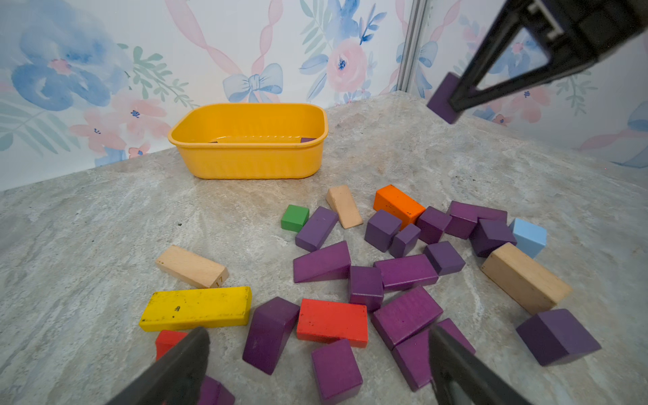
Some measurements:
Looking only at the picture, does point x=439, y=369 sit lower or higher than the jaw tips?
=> Lower.
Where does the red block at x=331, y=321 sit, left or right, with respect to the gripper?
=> Right.
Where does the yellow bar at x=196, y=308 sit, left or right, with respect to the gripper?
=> Left.
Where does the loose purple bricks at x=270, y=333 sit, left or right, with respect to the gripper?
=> Left.
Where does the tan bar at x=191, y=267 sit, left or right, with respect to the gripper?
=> Left.
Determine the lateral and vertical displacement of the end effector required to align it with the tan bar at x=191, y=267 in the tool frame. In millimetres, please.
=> Left by 133 millimetres, then down by 71 millimetres.
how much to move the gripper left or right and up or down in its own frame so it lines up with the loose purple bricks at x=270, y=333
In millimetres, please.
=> Left by 39 millimetres, then down by 80 millimetres.
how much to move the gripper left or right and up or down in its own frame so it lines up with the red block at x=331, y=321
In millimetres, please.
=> Right by 10 millimetres, then down by 84 millimetres.
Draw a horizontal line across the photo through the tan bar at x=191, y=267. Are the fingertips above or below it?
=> Below.
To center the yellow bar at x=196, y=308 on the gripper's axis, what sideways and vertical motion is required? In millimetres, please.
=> Left by 111 millimetres, then down by 81 millimetres.
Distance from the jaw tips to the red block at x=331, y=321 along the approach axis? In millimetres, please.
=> Approximately 71 millimetres.
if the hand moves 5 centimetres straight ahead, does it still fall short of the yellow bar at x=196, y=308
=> Yes.
